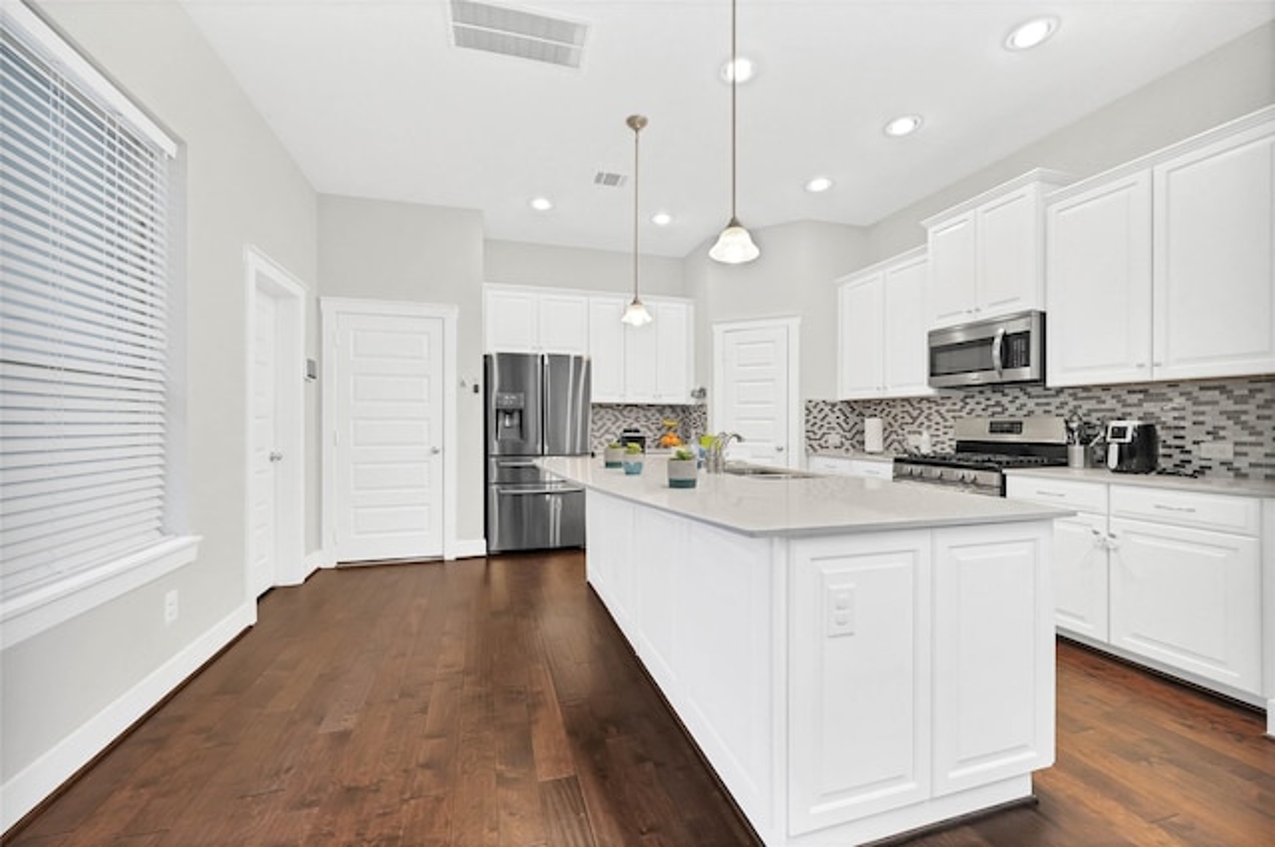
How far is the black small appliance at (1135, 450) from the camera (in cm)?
277.3
